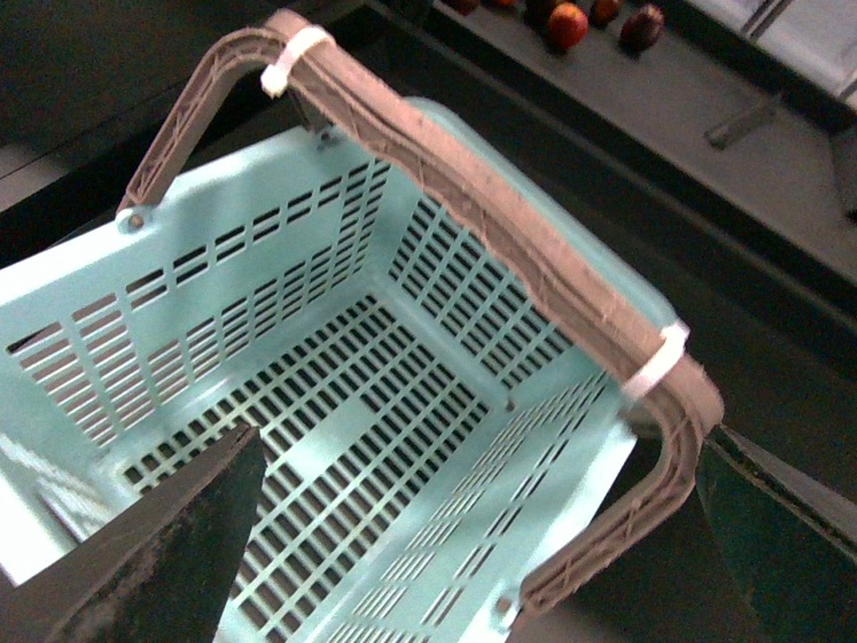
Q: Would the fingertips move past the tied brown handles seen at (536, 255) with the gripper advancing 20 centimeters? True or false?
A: True
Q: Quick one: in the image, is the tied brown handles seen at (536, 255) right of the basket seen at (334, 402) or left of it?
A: Right
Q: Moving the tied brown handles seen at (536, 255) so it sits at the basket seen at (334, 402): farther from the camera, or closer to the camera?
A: Farther
